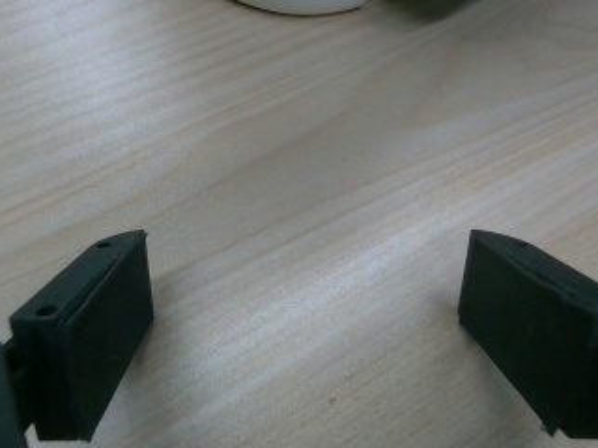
I'm trying to figure out if the spot at pixel [240, 299] or the spot at pixel [105, 133] is closer to the camera. Which?
Between the spot at pixel [240, 299] and the spot at pixel [105, 133], the one more in the foreground is the spot at pixel [240, 299].

Between the spot at pixel [430, 400] and the spot at pixel [240, 299], what's the distance? A rough figure will do.
Measured in 3D, the distance from the spot at pixel [430, 400] to the spot at pixel [240, 299] is 2 inches.

Which lies at a shorter distance from the camera: the spot at pixel [544, 195] or the spot at pixel [430, 400]?
Of the spot at pixel [544, 195] and the spot at pixel [430, 400], the one in front from the camera's view is the spot at pixel [430, 400].

depth of the spot at pixel [531, 284]
A rough figure will do.
The camera's distance to the spot at pixel [531, 284] comes out to 3 inches.

Camera-to-spot at pixel [337, 275] range? A rough figure will do.
The z-distance from the camera to the spot at pixel [337, 275] is 5 inches.

